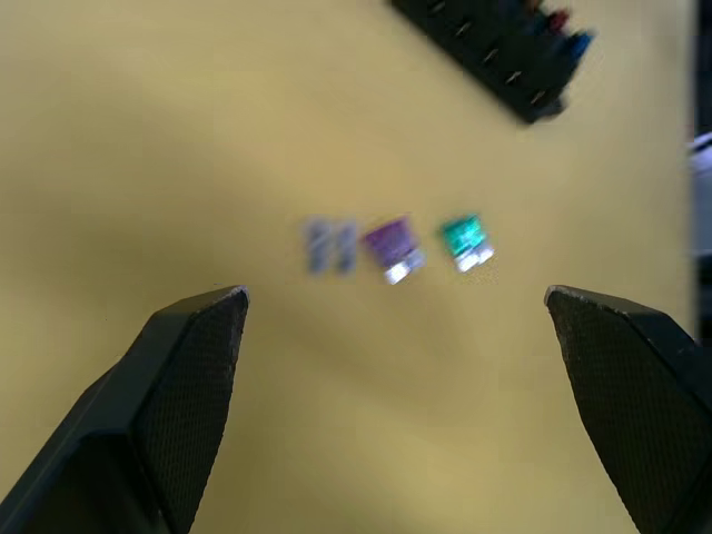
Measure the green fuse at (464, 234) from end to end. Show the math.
True size ≈ 1.9 cm
Edges: (457, 219), (478, 264)
Size in the image = √((478 − 457)² + (264 − 219)²) = 50 px
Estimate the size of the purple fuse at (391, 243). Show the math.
True size ≈ 1.8 cm
Edges: (383, 227), (407, 273)
Size in the image = √((407 − 383)² + (273 − 227)²) = 52 px
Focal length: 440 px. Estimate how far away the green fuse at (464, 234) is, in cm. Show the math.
Depth = focal length × true size / size in the image = 440 × 1.9 / 50 = 16.7 cm
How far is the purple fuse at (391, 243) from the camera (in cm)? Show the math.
Depth = focal length × true size / size in the image = 440 × 1.8 / 52 = 15.2 cm
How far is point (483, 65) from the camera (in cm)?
20.9
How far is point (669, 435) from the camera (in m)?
0.062
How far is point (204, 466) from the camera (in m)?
0.073
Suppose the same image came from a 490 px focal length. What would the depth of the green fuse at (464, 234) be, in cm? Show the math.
Depth = focal length × true size / size in the image = 490 × 1.9 / 50 = 18.6 cm
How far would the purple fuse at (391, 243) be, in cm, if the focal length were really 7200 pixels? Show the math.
Depth = focal length × true size / size in the image = 7200 × 1.8 / 52 = 249.2 cm
